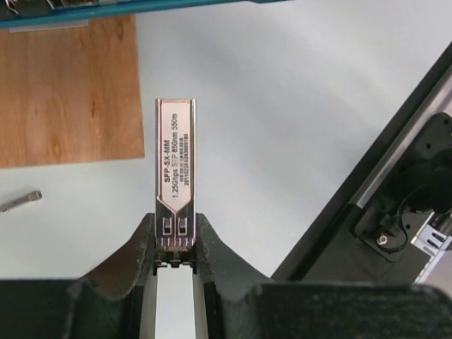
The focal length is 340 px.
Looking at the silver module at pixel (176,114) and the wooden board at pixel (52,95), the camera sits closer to the silver module.
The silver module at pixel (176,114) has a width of 14 mm.
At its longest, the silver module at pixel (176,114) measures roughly 55 mm.
